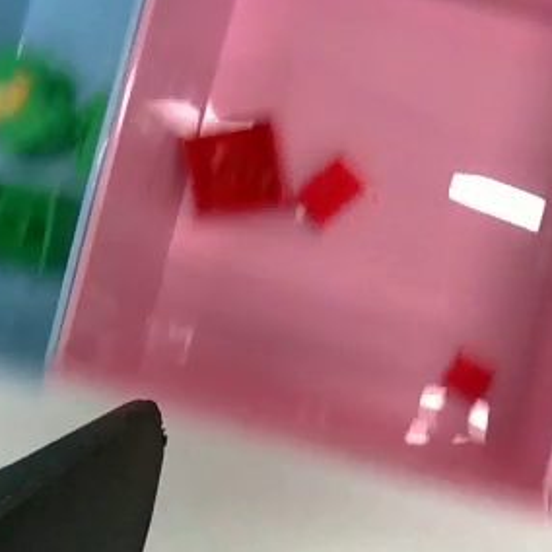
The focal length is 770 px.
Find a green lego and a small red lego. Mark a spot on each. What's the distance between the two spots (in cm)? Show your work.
Green lego: pixel (22, 226), depth ~ 26.7 cm
Small red lego: pixel (234, 164), depth ~ 26.3 cm
Offset in the image plane ~ 7.8 cm
Depth offset = 26.7 - 26.3 = 0.4 cm
Straight-line distance = sqrt(offset in the image plane**2 + depth offset**2) = sqrt(7.8**2 + 0.4**2) = 7.8 cm
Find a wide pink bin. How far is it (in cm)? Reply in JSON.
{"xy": [449, 41], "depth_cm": 28.2}
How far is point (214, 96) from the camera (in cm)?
28.4
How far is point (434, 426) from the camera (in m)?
0.289
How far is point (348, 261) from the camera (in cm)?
28.7
